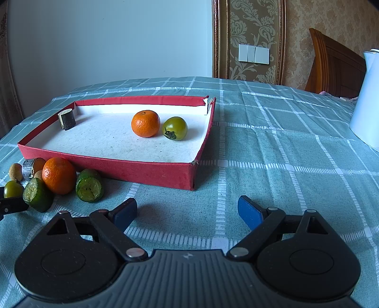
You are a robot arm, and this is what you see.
In this image, which is closer: the checked green tablecloth at (272, 165) or the spot at pixel (197, 222)? -> the spot at pixel (197, 222)
Quick check: how far is the spot at pixel (197, 222) from the spot at pixel (108, 15) in inches? -> 37.4 inches
In the actual world, the checked green tablecloth at (272, 165) is how far from the spot at pixel (114, 173) in inches? -> 7.2 inches
Estimate depth: the spot at pixel (167, 50). Use inches. -> 29.2 inches
does the camera sit more than 8 inches from the spot at pixel (131, 105) -> yep
depth of the spot at pixel (167, 185)
Use inches. -> 6.8 inches
Need to know the nearer one: the spot at pixel (108, 15) or the spot at pixel (57, 206). -> the spot at pixel (57, 206)
